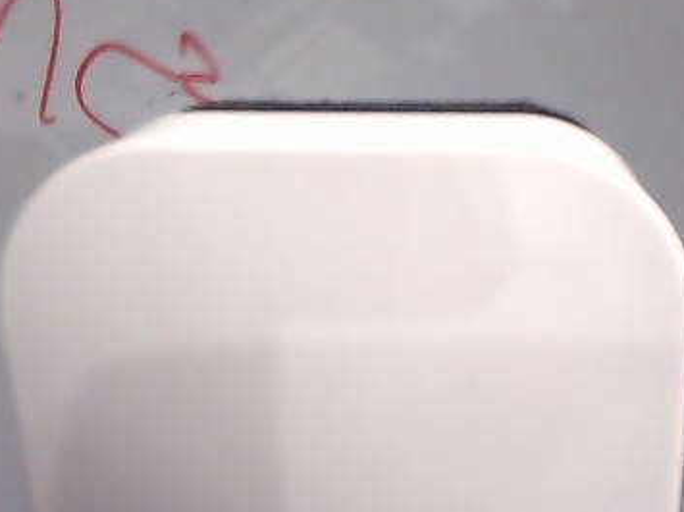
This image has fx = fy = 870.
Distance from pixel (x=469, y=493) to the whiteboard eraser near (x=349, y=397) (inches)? 0.6 in.
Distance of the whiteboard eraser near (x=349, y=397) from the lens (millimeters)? 83 mm.
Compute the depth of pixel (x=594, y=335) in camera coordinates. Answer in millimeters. 78 mm.
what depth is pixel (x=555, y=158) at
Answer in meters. 0.073 m.
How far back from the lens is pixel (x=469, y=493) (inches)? 3.3 in.
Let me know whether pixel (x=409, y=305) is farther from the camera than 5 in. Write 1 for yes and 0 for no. 0
